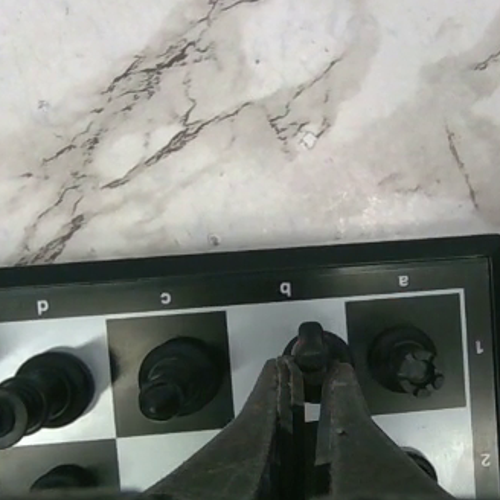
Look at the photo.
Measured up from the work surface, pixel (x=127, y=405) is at 16 mm.
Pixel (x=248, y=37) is 0 mm above the work surface.
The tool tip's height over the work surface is 45 mm.
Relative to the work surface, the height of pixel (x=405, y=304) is 16 mm.
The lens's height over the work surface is 194 mm.
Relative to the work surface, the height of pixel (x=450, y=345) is 16 mm.
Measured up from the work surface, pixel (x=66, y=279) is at 16 mm.
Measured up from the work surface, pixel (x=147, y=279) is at 17 mm.
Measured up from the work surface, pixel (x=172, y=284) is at 17 mm.
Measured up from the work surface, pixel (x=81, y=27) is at 0 mm.
